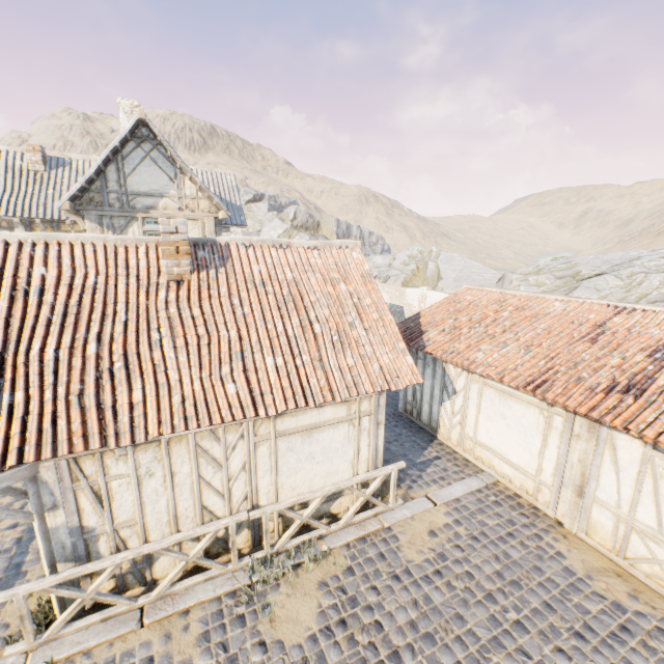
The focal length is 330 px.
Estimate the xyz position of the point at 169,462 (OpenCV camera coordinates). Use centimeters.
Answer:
(-265, 213, 543)

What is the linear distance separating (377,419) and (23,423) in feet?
19.4

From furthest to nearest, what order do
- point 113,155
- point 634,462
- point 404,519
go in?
point 113,155
point 404,519
point 634,462

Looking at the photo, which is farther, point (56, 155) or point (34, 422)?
point (56, 155)

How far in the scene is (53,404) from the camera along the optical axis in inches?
194

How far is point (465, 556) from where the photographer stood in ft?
21.3

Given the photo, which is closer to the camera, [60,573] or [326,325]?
[60,573]

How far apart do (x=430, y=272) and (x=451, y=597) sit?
2891 centimetres

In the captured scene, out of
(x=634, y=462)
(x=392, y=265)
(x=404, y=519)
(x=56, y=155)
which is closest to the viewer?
(x=634, y=462)

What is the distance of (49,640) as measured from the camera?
491 centimetres

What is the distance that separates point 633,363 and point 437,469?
5075 mm

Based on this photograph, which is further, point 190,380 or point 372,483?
point 372,483

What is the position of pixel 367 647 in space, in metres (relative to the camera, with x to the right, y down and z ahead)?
(0.54, 4.74, 4.98)

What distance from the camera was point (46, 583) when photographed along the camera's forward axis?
4730 mm

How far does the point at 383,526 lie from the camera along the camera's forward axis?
714 centimetres

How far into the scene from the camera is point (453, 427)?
9.93 metres

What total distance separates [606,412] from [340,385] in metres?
4.64

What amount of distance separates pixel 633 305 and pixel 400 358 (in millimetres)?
6031

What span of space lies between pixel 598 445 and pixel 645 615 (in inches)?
104

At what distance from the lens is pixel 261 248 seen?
8.04 metres

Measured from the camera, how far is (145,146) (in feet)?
37.0

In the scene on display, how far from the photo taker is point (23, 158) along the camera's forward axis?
14508 millimetres

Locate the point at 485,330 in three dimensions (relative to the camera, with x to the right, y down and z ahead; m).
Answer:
(4.31, -0.04, 9.34)
